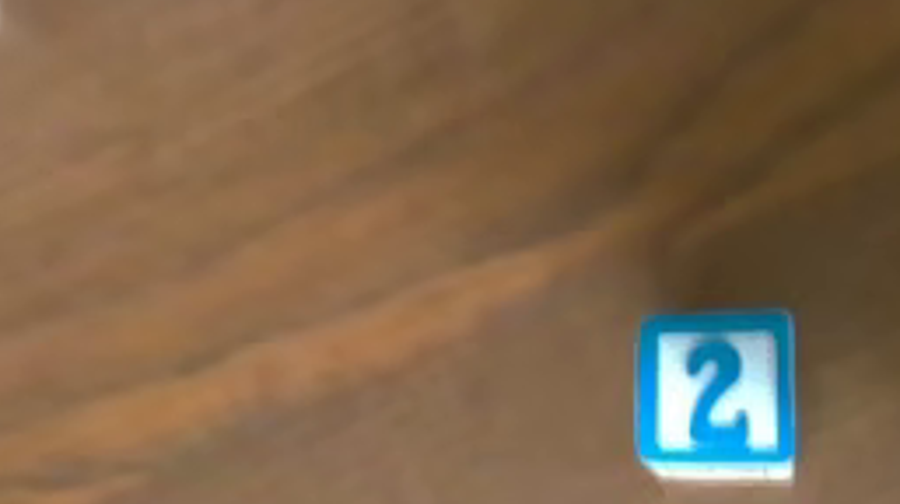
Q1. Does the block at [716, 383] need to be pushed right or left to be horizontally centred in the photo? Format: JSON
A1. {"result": "left"}

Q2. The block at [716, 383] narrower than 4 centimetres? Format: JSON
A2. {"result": true}

